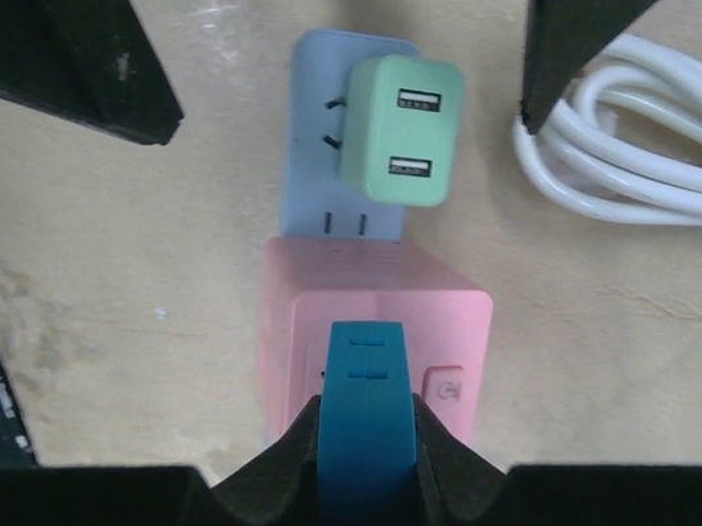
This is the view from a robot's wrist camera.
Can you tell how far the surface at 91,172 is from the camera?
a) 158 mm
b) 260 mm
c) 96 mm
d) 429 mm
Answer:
b
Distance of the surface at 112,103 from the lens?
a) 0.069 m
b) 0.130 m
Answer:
b
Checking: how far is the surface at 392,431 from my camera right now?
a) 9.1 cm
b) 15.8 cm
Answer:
a
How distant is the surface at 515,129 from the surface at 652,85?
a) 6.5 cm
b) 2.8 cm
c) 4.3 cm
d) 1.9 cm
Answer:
c
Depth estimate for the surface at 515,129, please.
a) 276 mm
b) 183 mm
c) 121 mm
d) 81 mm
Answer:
b
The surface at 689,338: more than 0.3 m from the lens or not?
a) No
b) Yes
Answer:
a
